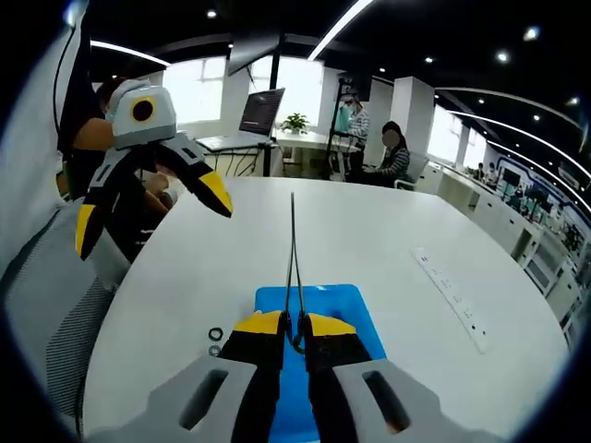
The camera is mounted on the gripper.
The distance from pixel (x=359, y=203) to the container @ (x=355, y=313) is 17.4 inches.
Of the container @ (x=355, y=313) and pixel (x=340, y=151), the camera is farther from pixel (x=340, y=151).
The camera is separated from pixel (x=359, y=203) by 23.4 inches.
The z-distance from the camera to pixel (x=428, y=177) is 100.3 inches.
The range from the camera to pixel (x=444, y=326) is 8.5 inches.
